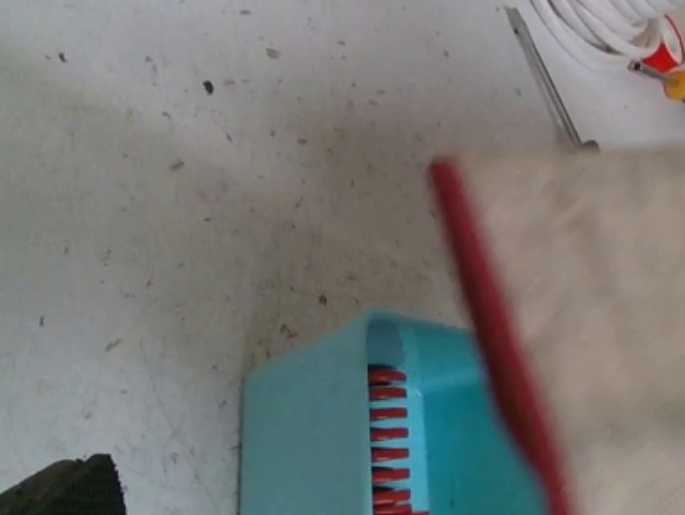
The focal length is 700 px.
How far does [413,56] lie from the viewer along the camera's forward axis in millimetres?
381

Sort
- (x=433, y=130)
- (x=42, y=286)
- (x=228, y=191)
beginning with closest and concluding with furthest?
(x=42, y=286) < (x=228, y=191) < (x=433, y=130)

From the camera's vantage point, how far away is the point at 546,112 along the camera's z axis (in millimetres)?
464

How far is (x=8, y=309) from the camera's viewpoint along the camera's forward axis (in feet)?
0.709

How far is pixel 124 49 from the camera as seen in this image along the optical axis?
26.5 cm

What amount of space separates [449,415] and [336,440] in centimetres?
10.9

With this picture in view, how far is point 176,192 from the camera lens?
10.36 inches

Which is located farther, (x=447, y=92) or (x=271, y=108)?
(x=447, y=92)

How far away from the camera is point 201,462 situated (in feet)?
0.798

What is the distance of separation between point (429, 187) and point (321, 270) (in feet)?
0.302

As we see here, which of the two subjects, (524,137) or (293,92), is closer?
(293,92)

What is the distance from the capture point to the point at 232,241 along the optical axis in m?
0.273

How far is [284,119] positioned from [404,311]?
10.2 cm

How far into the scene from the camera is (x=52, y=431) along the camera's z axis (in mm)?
215

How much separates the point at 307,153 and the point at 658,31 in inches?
15.49

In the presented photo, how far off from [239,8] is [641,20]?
350 millimetres

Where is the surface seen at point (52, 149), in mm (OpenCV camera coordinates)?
(-94, -35, 238)

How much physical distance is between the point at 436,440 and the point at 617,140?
32.9cm

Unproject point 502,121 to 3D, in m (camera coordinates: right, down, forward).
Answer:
(0.099, -0.084, 0.425)

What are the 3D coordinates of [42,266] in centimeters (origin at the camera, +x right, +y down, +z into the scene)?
(-9.2, 0.3, 22.5)

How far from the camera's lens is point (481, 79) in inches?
16.58

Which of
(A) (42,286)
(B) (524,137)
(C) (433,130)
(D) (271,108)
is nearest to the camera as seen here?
(A) (42,286)

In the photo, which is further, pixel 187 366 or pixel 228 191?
pixel 228 191
